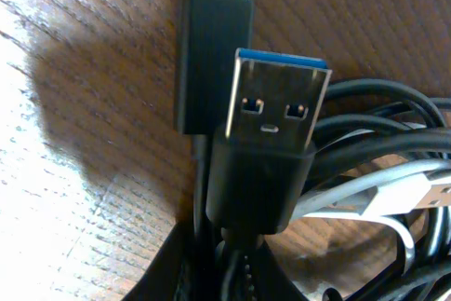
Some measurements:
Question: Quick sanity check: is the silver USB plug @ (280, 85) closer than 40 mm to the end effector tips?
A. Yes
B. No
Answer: B

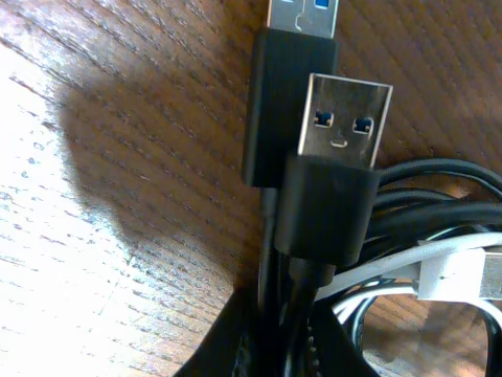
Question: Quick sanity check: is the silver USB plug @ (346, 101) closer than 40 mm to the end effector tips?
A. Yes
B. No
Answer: B

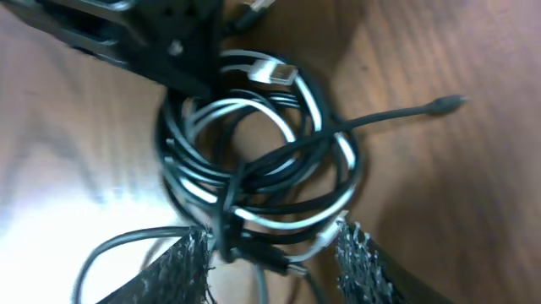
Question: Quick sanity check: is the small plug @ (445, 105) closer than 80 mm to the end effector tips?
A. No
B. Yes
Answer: A

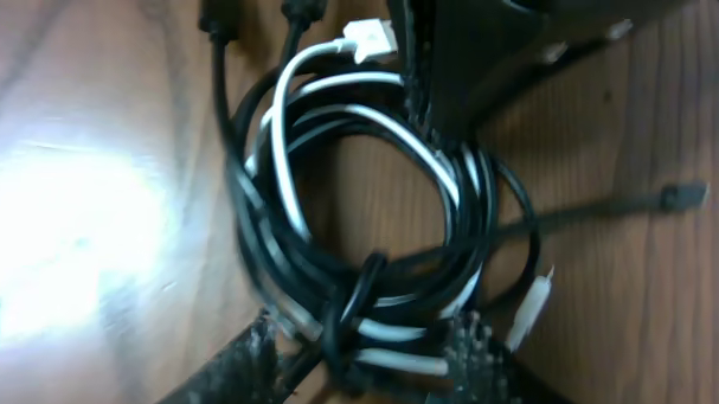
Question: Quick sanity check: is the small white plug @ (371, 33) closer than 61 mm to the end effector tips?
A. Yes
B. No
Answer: B

